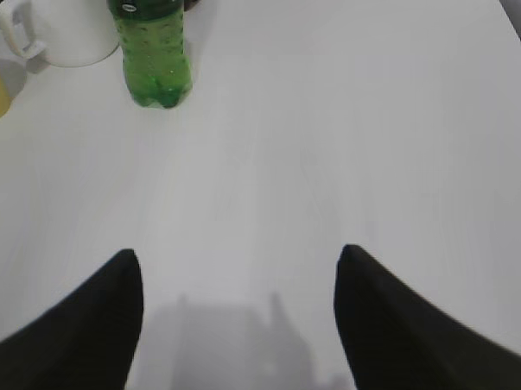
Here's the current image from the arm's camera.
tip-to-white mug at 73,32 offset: 0.15m to the left, then 0.04m up, then 0.32m forward
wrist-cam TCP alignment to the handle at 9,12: 0.18m to the left, then 0.06m up
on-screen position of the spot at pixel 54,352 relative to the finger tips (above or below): below
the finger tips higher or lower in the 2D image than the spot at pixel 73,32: lower
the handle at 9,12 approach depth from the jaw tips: 0.27m
